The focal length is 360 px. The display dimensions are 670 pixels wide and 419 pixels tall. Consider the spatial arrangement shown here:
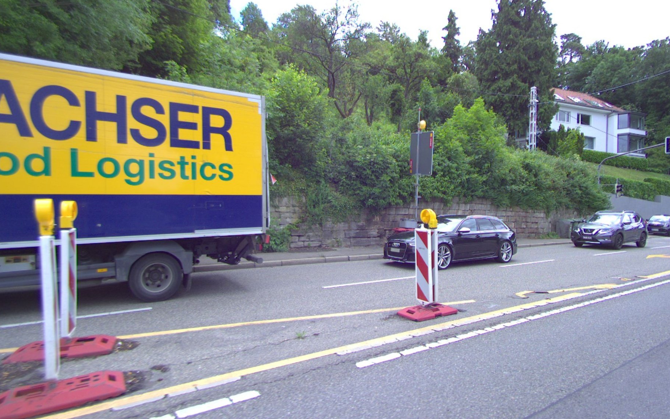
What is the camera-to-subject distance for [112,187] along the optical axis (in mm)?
5548

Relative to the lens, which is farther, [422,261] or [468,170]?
[468,170]

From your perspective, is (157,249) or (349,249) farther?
(349,249)

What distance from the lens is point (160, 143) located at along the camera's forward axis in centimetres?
590

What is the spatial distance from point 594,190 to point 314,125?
71.4ft

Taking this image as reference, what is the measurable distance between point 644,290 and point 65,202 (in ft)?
31.7

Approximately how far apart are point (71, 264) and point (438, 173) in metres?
14.1

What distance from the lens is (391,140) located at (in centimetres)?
1499

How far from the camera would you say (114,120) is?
18.3 feet

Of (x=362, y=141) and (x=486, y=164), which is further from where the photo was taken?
(x=486, y=164)

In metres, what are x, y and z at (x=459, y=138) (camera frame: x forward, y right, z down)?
(17.54, 6.05, -3.32)

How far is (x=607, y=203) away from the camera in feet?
81.6

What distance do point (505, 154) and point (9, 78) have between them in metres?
19.7

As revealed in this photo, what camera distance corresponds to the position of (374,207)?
14246 millimetres

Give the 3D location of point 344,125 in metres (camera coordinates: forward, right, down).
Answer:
(13.28, 0.35, -2.94)

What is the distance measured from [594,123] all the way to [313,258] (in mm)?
55770

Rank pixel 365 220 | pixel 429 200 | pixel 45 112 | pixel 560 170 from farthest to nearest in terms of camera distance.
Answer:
pixel 560 170 > pixel 429 200 > pixel 365 220 > pixel 45 112

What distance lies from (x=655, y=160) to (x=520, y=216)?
47.1 meters

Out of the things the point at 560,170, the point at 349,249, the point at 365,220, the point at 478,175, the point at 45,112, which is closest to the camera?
the point at 45,112

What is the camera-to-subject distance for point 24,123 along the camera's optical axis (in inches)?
195

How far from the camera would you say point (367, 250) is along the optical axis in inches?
471

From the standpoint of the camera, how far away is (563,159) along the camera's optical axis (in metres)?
24.0

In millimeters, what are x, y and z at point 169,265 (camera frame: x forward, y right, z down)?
(6152, -2759, 902)
